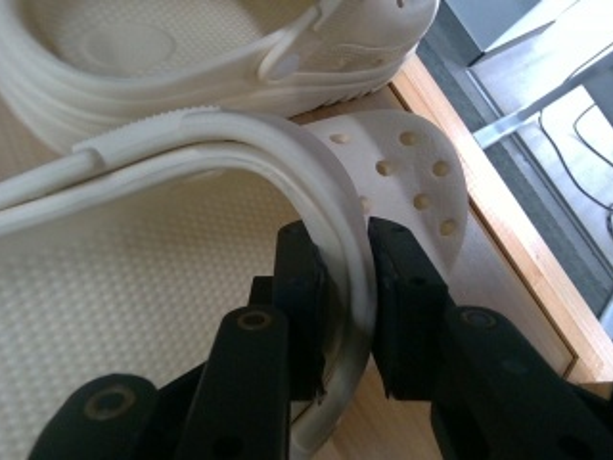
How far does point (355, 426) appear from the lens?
201 millimetres

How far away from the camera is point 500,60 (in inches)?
62.27

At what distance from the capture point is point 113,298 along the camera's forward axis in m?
0.137

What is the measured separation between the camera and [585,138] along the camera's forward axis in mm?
1706

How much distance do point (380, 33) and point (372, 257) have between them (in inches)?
7.01

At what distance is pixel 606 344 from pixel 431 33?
1369mm

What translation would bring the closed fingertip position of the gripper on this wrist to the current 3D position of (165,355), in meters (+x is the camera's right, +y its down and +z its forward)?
(-0.055, 0.035, 0.024)

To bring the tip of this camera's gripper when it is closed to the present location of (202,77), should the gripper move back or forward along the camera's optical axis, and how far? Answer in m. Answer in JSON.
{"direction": "forward", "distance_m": 0.046}

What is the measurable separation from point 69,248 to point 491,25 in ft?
5.325

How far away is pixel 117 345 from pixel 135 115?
81 millimetres

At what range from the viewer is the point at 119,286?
0.138 meters

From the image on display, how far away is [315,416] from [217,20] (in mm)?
192

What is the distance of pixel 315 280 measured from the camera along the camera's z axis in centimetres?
7.9

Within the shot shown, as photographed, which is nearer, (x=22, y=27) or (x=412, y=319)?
(x=412, y=319)

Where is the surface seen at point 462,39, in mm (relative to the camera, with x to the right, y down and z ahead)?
(548, -669, 1454)

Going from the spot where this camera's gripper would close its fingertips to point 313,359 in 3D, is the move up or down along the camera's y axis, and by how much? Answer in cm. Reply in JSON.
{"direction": "down", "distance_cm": 1.8}

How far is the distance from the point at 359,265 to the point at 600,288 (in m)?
1.658

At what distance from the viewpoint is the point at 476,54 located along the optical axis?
1451 millimetres

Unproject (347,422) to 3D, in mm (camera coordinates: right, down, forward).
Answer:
(20, 93, 200)

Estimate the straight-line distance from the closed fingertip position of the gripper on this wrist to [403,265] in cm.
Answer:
3.0

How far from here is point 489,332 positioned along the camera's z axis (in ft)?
0.222

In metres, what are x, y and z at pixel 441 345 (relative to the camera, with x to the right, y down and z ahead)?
(0.024, 0.020, 0.073)

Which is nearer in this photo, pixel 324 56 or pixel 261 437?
pixel 261 437

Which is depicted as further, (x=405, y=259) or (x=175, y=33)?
(x=175, y=33)

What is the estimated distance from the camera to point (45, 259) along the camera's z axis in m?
0.129

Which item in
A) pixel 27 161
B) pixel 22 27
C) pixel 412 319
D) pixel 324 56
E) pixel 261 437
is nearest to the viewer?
pixel 261 437

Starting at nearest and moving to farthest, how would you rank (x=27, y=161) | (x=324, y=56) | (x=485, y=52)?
(x=27, y=161), (x=324, y=56), (x=485, y=52)
